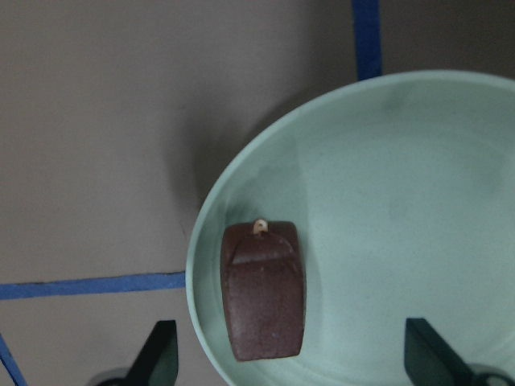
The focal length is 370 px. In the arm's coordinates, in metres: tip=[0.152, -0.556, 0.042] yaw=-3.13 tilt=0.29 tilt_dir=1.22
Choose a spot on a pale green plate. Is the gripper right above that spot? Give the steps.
Pale green plate: at (390, 170)
Spot straight below the gripper: (288, 327)
Gap right in the picture ≈ 0.044 m
Gap up in the picture ≈ 0.060 m
Picture right, in the arm's axes = (cos(yaw), sin(yaw)) = (cos(-3.13), sin(-3.13)) = (-1.000, -0.012)
Picture up, in the arm's axes = (-sin(yaw), cos(yaw)) = (0.012, -1.000)
Move = gap right × picture right + gap up × picture up = 0.044 × (-1.000, -0.012) + 0.060 × (0.012, -1.000) = (-0.043, -0.061) m
Goal = tip + move = (0.152, -0.556) + (-0.043, -0.061) = (0.109, -0.617) m
Distance to move = √((-0.043)² + (-0.061)²) = 0.075 m
Lined up (within 0.02 m)? 0.075 ≥ 0.02, so no
